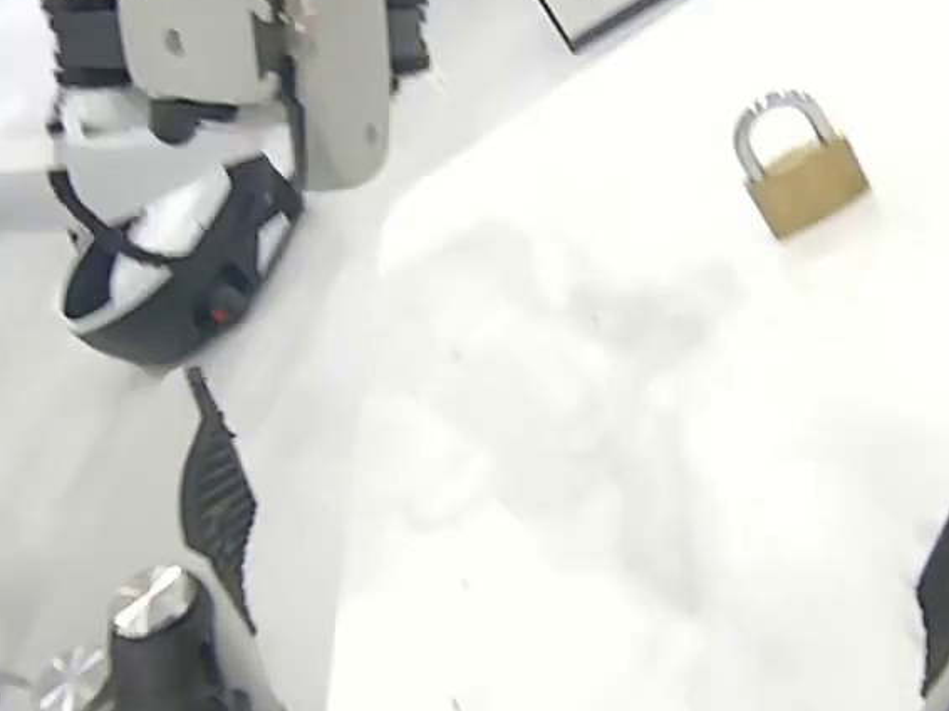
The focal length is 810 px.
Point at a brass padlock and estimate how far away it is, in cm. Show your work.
Pixel: (814, 181)
Opposite edges: (747, 183), (836, 133)
Span in pixels = √((836 − 747)² + (183 − 133)²) = 102 px
True span ≈ 3.9 cm
Depth = focal length × true span / span in pixels = 810 × 3.9 / 102 = 31.0 cm
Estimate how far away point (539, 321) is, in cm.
40.8
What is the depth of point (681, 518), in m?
0.28
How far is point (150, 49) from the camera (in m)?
0.16
